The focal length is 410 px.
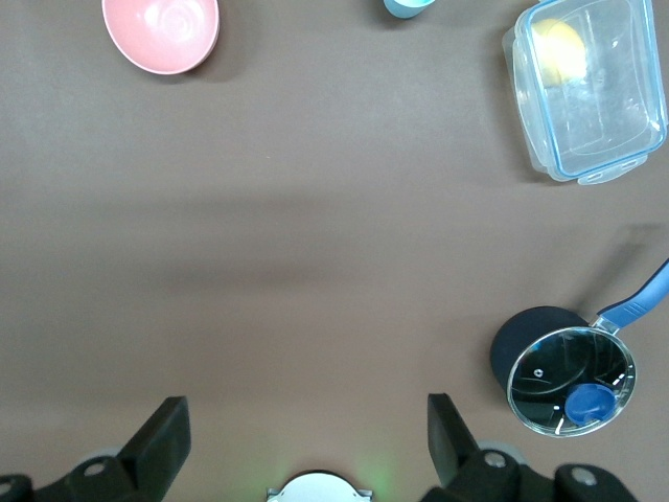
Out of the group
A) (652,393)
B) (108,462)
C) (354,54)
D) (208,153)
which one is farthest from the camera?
(652,393)

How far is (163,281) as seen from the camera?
0.613m

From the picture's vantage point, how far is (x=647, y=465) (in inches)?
27.12

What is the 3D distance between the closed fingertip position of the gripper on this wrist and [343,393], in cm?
52.6

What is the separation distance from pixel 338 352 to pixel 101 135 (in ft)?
1.532

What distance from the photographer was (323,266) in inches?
23.72

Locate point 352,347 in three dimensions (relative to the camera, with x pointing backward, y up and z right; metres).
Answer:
(-0.638, -0.150, 0.025)

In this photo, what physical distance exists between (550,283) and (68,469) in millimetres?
871

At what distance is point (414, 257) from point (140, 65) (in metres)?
0.439

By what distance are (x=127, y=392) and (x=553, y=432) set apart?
670mm

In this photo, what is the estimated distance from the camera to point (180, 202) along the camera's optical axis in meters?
0.580

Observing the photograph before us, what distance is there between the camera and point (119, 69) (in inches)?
21.01

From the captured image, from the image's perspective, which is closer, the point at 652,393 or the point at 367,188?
the point at 367,188

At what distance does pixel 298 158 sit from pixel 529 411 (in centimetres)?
48.6

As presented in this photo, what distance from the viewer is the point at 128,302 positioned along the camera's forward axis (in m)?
0.623

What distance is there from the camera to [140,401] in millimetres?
671

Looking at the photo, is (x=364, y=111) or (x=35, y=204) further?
(x=35, y=204)

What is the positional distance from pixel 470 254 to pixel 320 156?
261 millimetres

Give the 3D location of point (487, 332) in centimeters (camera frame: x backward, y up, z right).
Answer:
(-62.8, -12.4, 23.4)

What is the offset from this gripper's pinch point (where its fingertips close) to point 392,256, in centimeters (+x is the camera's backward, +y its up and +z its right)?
(-43.3, 5.4, 9.2)

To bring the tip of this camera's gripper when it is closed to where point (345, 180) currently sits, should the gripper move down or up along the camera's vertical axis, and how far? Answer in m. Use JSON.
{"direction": "up", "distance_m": 0.161}

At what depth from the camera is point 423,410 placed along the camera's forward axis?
0.668 m

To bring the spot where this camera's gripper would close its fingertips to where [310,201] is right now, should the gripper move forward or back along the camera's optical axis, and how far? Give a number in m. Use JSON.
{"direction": "forward", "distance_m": 0.412}

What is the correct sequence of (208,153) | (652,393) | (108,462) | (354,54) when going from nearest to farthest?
(108,462) → (354,54) → (208,153) → (652,393)

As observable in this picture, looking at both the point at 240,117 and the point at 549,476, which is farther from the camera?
the point at 549,476

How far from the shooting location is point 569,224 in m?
0.580

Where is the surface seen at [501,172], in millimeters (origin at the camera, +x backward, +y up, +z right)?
(-562, 112, 229)
